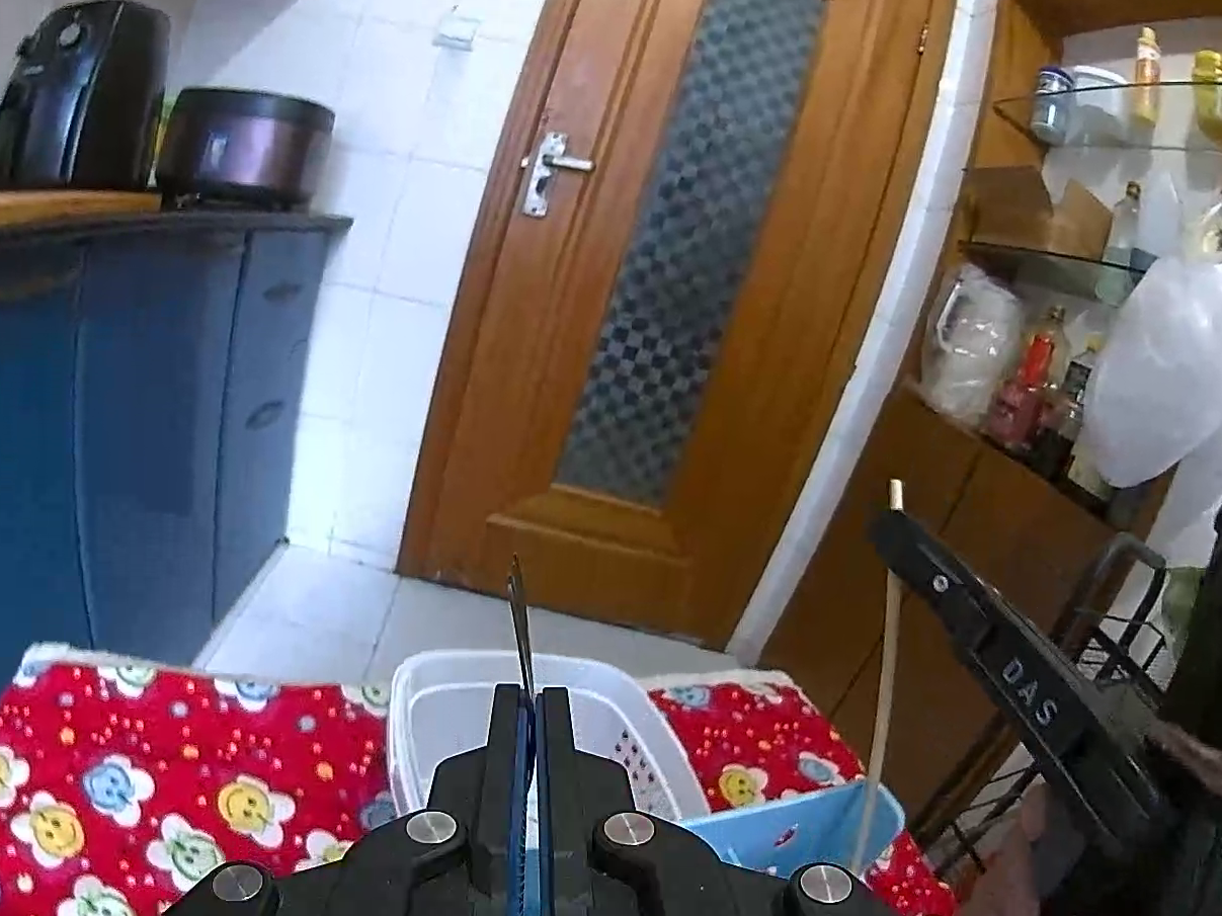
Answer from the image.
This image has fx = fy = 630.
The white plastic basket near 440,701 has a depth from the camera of 11.6 inches.
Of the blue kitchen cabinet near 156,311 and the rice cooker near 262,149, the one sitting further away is the rice cooker.
